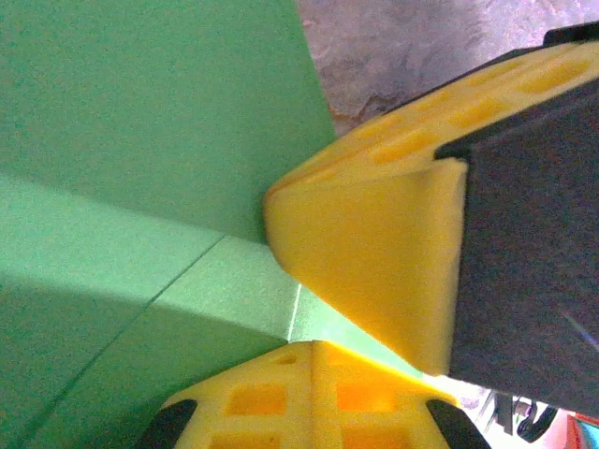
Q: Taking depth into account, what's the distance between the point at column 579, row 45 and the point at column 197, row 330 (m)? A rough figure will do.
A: 0.09m
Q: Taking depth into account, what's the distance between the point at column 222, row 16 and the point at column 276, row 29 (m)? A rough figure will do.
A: 0.01m
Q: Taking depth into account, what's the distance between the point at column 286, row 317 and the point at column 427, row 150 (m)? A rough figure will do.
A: 0.05m
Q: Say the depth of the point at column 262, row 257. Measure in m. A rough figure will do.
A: 0.08m
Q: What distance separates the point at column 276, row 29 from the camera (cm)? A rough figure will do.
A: 7cm
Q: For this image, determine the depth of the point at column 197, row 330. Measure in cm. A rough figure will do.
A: 7cm
